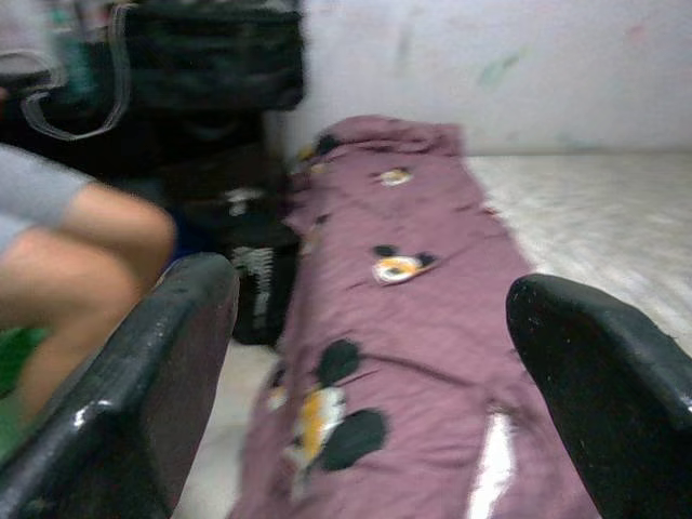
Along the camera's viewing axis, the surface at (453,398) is 55.5 cm out.
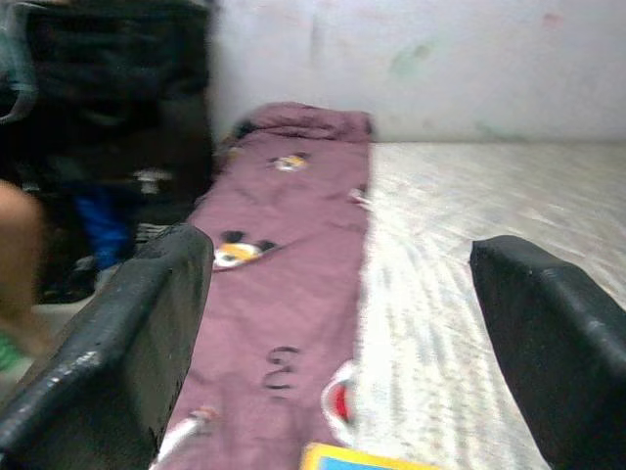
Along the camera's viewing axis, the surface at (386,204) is 97.5 cm out.
